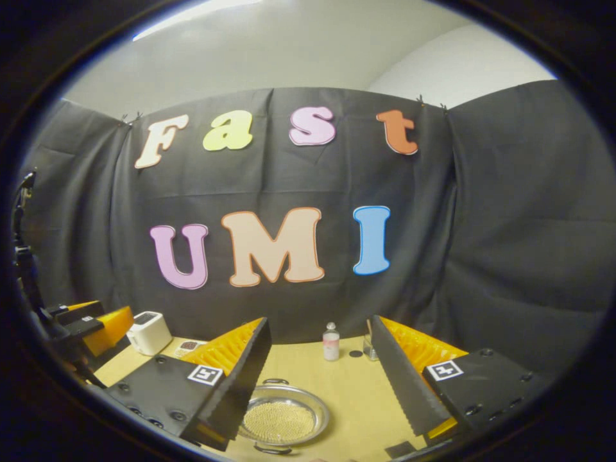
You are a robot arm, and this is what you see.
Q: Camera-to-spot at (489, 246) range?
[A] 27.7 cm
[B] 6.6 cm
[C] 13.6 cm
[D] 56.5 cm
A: D
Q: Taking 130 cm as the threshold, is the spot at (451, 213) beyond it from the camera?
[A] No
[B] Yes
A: A
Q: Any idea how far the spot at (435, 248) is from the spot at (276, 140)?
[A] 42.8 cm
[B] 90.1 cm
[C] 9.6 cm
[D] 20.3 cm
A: B
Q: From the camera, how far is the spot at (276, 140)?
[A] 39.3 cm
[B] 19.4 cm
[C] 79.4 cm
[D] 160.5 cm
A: C
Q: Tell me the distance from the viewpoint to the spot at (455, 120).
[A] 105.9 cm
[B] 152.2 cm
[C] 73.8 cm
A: C
